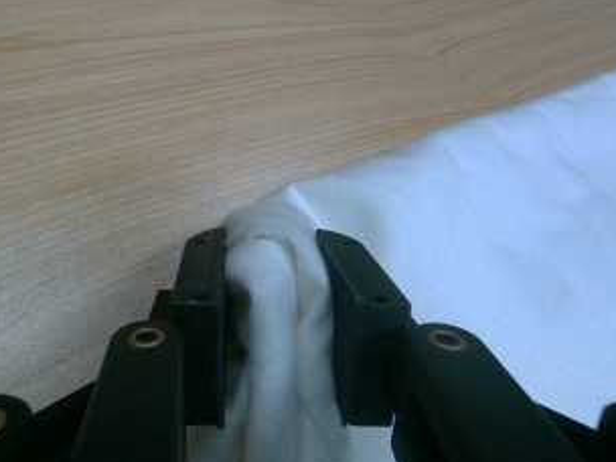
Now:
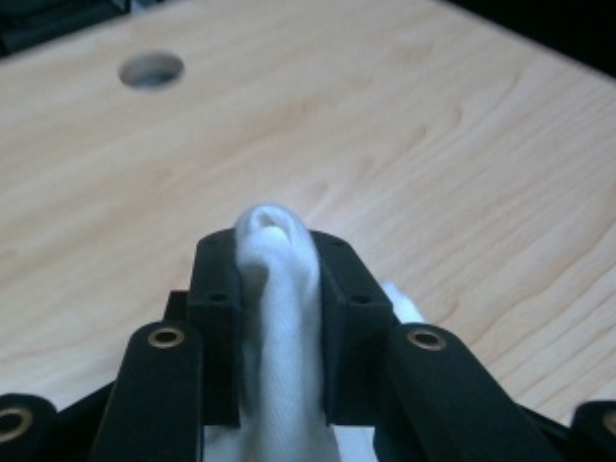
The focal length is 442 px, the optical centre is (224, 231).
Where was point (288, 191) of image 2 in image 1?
out of view
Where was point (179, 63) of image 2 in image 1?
out of view
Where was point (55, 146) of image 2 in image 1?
out of view
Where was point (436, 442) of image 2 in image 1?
on the gripper
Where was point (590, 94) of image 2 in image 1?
out of view
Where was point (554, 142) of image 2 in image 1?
out of view
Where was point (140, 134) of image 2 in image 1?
out of view
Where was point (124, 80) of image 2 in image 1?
out of view
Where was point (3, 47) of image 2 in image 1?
out of view
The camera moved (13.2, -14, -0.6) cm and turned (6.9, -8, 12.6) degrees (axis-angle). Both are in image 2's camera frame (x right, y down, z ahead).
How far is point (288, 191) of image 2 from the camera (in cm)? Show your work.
Match in image 1: out of view, so can't triangulate
Estimated depth ≈ 25.2 cm
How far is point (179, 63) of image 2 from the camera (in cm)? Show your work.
Match in image 1: out of view, so can't triangulate
Estimated depth ≈ 33.7 cm
